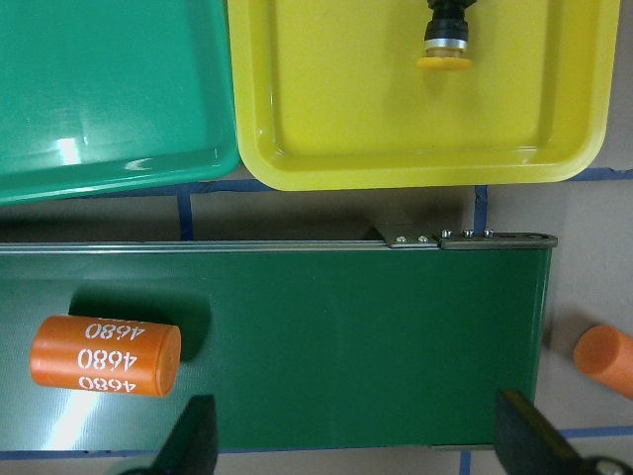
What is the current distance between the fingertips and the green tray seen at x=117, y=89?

My estimate: 11.6 inches.

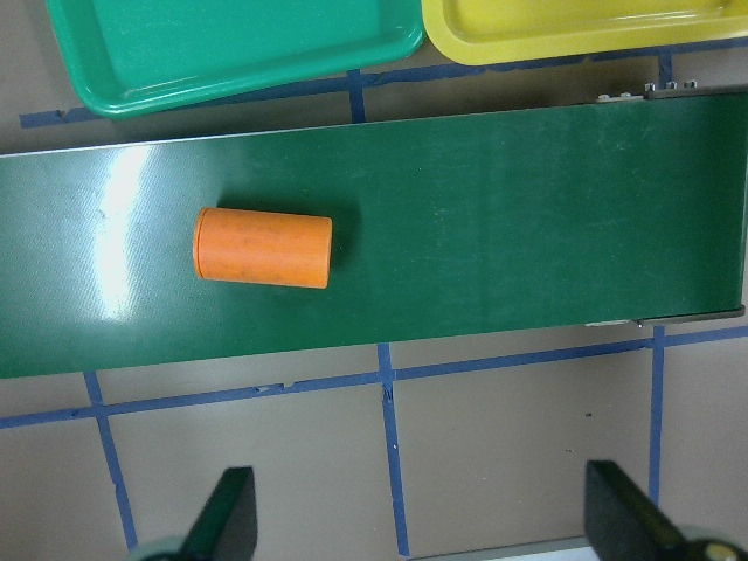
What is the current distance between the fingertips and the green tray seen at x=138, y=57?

My estimate: 14.5 inches.

